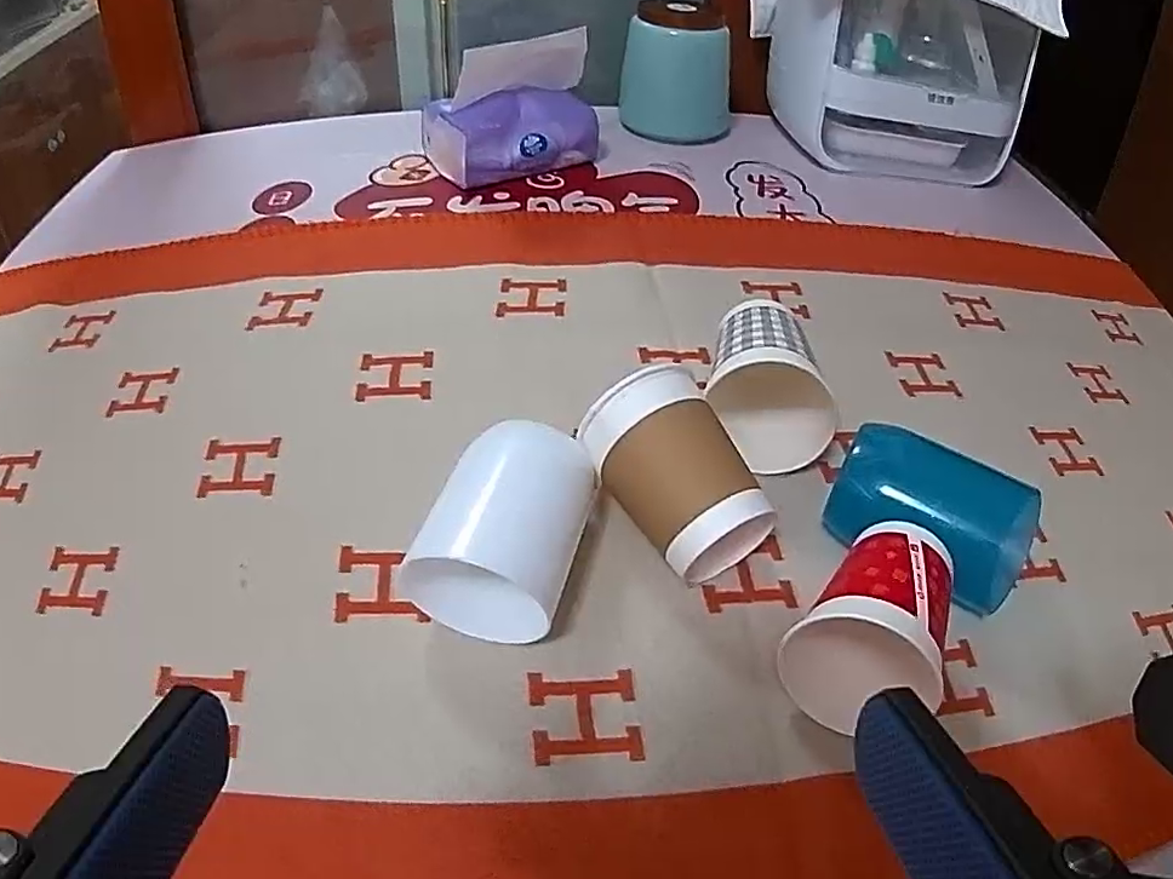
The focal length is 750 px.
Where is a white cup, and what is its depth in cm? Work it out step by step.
Position in the image: (507, 506)
Opposite edges: (458, 631), (557, 431)
Apparent size = sqrt((557 - 458)^2 + (631 - 431)^2) = 223 px
True size ≈ 10.2 cm
Depth = focal length * true size / apparent size = 750 * 10.2 / 223 = 34.3 cm
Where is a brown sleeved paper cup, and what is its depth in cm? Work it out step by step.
Position in the image: (668, 463)
Opposite edges: (618, 383), (731, 565)
Apparent size = sqrt((731 - 618)^2 + (565 - 383)^2) = 214 px
True size ≈ 10.0 cm
Depth = focal length * true size / apparent size = 750 * 10.0 / 214 = 35.0 cm
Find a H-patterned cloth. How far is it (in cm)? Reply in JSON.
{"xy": [156, 467], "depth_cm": 39.8}
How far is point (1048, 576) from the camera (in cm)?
34.4
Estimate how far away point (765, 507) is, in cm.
31.9
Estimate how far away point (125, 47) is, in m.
0.652
